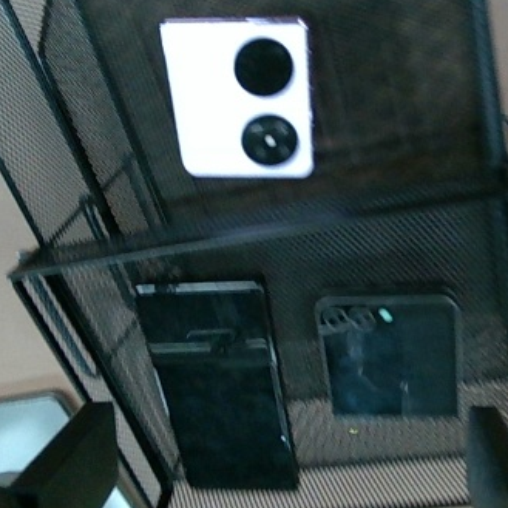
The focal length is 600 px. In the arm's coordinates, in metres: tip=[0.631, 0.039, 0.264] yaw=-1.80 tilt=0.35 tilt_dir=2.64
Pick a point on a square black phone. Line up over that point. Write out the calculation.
Square black phone: pixel (207, 331)
Going straight down, the gripper lands at: (333, 231)
Error right in the picture ≈ -0.071 m
Error up in the picture ≈ -0.077 m
Picture right, in the arm's axes = (cos(yaw), sin(yaw)) = (cos(-1.80), sin(-1.80)) = (-0.227, -0.974)
Picture up, in the arm's axes = (-sin(yaw), cos(yaw)) = (0.974, -0.227)
Move = error right · picture right + error up · picture up = -0.071 · (-0.227, -0.974) + (-0.077) · (0.974, -0.227) = (-0.059, 0.087) m
New position = tip + move = (0.631, 0.039) + (-0.059, 0.087) = (0.572, 0.126) m
Distance to move = √((-0.059)² + 0.087²) = 0.105 m
Lined up before the move (within 0.02 m)? 0.105 ≥ 0.02, so no
